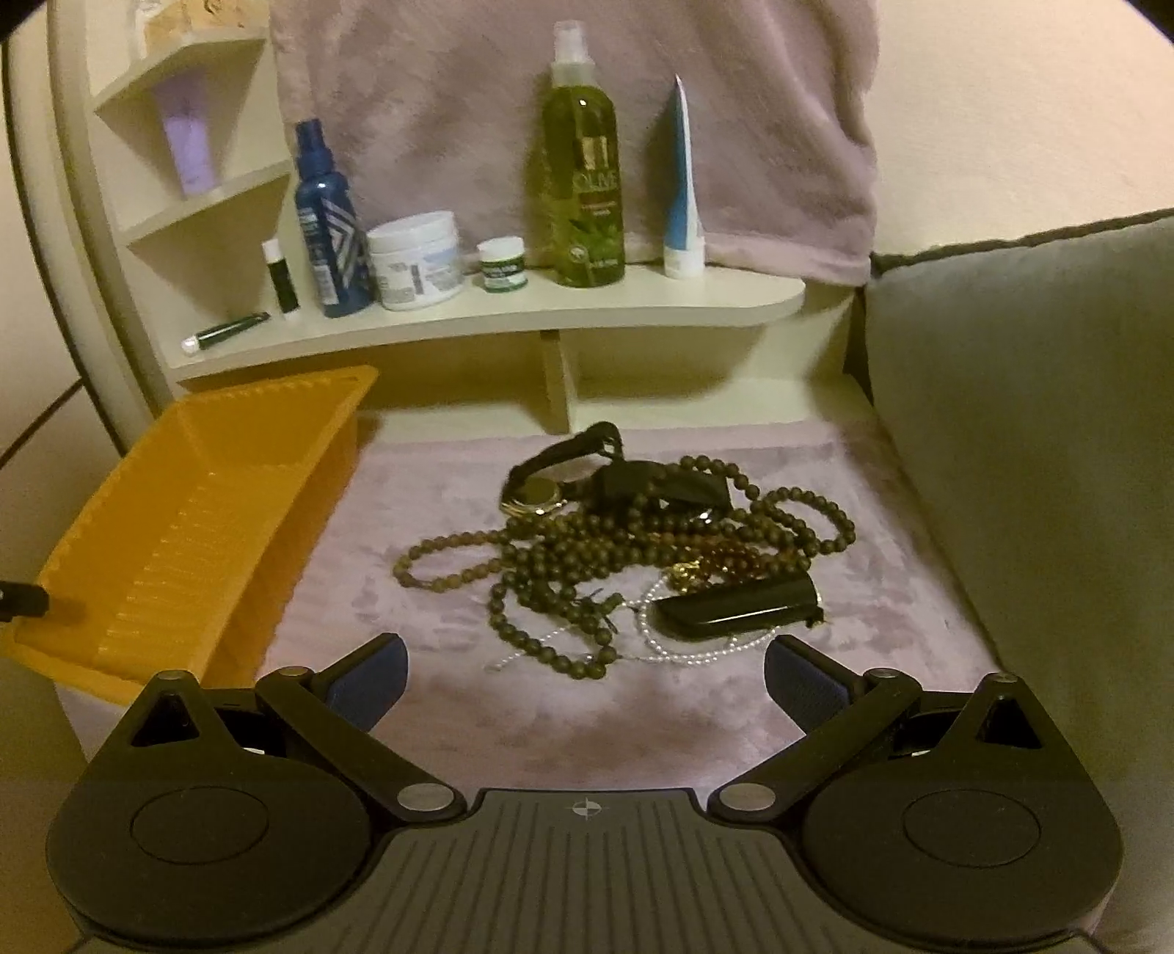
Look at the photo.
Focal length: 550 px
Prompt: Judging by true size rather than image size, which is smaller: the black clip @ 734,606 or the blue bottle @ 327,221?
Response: The black clip

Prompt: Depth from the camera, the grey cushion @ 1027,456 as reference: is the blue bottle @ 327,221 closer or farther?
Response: Farther

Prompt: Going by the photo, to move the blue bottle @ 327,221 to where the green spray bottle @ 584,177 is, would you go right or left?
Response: Right

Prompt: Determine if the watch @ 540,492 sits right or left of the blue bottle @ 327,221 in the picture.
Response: Right

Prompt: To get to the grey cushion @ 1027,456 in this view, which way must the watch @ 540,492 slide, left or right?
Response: Right

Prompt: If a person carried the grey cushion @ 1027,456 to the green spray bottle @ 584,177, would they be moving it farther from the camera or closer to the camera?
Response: Farther

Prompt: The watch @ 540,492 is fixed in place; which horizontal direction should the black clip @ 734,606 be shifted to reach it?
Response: Left

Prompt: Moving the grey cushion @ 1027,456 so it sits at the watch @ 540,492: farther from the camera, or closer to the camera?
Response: Farther

